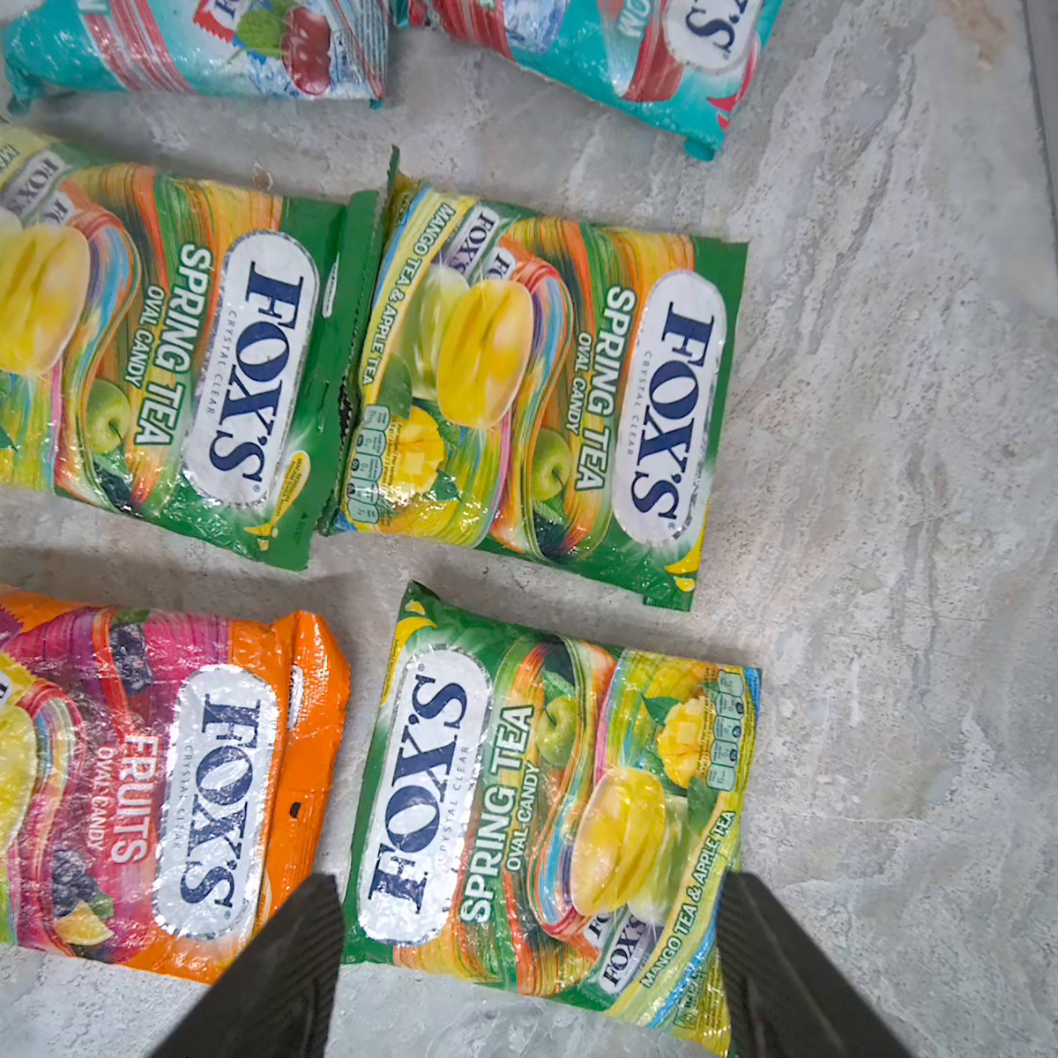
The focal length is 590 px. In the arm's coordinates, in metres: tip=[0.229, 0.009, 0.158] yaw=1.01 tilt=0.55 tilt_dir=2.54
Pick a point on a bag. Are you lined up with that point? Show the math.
Bag: pixel (558, 758)
Spot straight below the gripper: (510, 747)
Offset right in the picture ≈ 0.017 m
Offset up in the picture ≈ -0.005 m
Picture right, in the arm's axes = (cos(yaw), sin(yaw)) = (cos(1.01), sin(1.01)) = (0.532, 0.847)
Picture up, in the arm's axes = (-sin(yaw), cos(yaw)) = (-0.847, 0.532)
Move = offset right × picture right + offset up × picture up = 0.017 × (0.532, 0.847) + (-0.005) × (-0.847, 0.532) = (0.013, 0.012) m
Goal = tip + move = (0.229, 0.009) + (0.013, 0.012) = (0.242, 0.021) m
Length of the move = √(0.013² + 0.012²) = 0.018 m
Lined up (within 0.02 m)? 0.018 < 0.02, so yes
